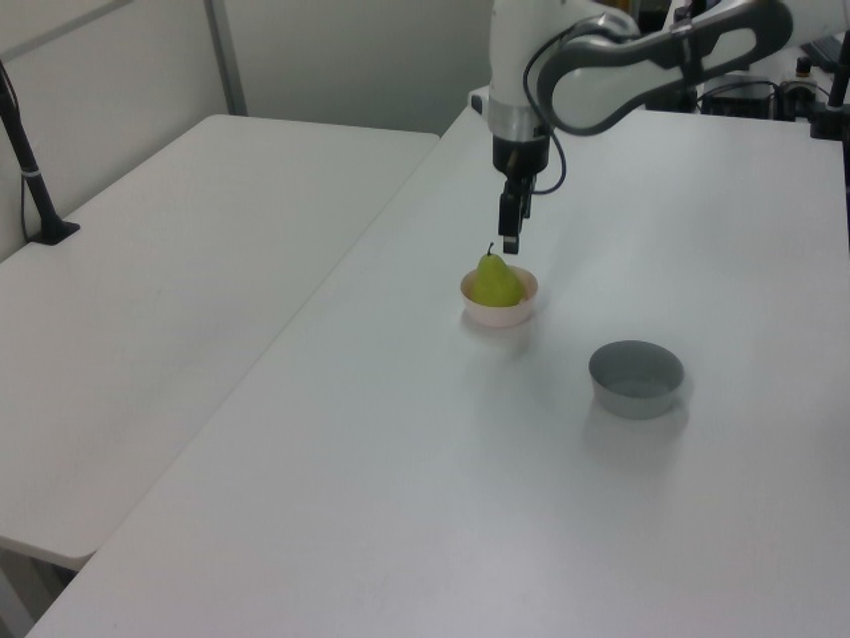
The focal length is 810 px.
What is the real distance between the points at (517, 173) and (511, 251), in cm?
11.4
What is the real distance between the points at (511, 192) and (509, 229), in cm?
4.9
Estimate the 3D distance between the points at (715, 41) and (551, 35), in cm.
19.6
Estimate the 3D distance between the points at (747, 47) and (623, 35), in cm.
14.3
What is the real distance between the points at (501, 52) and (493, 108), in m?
0.077
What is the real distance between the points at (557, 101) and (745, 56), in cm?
19.2
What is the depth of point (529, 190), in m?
1.080
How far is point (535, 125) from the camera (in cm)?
100.1
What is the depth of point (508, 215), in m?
1.056
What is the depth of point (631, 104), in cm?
86.7
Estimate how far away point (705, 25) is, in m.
0.808
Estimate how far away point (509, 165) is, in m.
1.047
